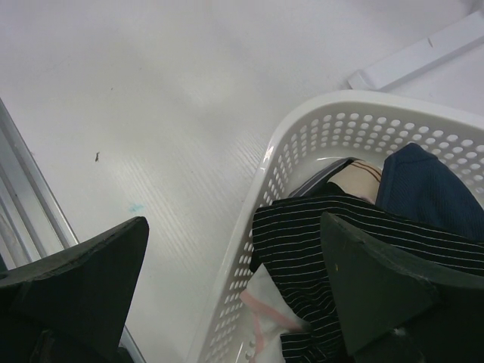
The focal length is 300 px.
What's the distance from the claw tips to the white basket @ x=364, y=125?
18.5 centimeters.
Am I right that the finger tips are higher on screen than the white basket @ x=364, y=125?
No.
